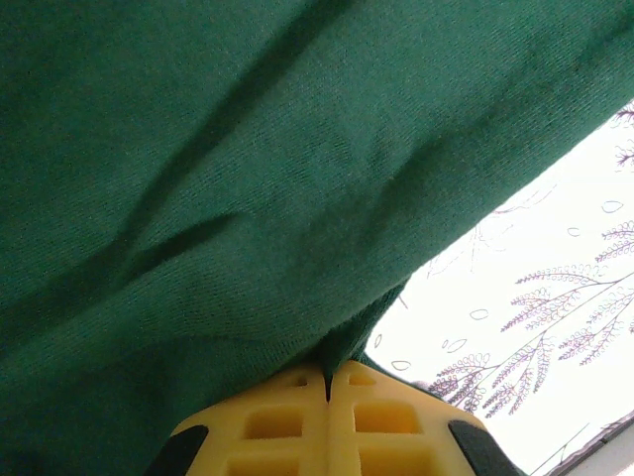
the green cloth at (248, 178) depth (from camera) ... 8.0 cm
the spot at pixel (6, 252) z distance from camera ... 7.6 cm
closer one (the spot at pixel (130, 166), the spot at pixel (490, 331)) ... The spot at pixel (130, 166)
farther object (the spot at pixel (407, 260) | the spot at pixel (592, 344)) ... The spot at pixel (592, 344)
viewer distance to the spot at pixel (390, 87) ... 8.4 cm
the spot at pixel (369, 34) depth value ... 8.1 cm
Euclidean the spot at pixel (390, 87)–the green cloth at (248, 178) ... 3.7 cm
